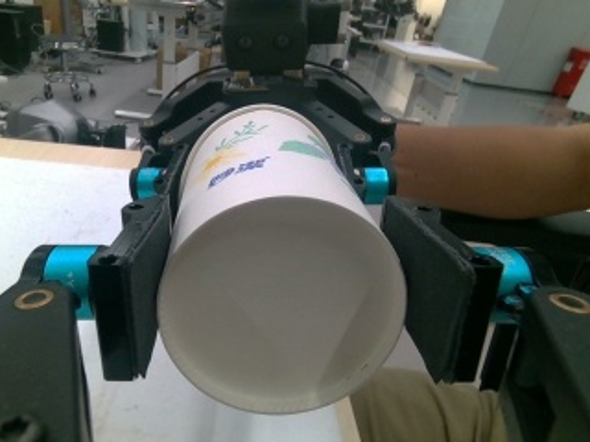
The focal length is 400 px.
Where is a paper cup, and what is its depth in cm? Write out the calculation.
Position in the image: (281, 290)
Opposite edges: (160, 332), (364, 207)
Apparent span = √((364 - 160)² + (332 - 207)²) = 239 px
Actual span ≈ 5.0 cm
Depth = focal length × actual span / apparent span = 400 × 5.0 / 239 = 8.4 cm
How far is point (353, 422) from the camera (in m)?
0.242
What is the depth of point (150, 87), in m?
3.518
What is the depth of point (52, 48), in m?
3.459
